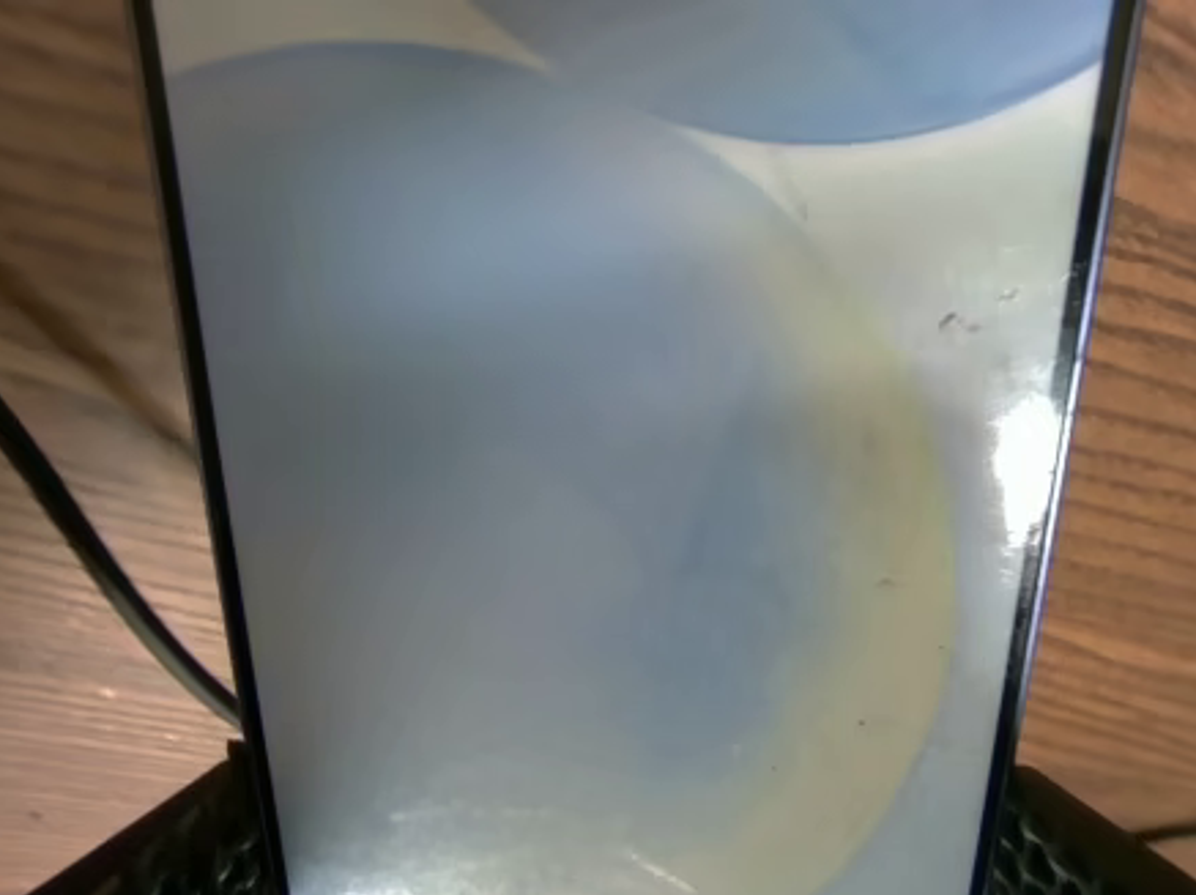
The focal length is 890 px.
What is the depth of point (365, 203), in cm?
7.0
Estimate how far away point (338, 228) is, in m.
0.070
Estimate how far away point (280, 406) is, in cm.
7.5
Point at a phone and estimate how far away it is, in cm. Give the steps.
Location: (636, 264)
Edges: (206, 491), (1057, 491)
Apparent size = 1057 - 206 = 851 px
True size ≈ 7.4 cm
Depth = focal length × true size / apparent size = 890 × 7.4 / 851 = 7.7 cm
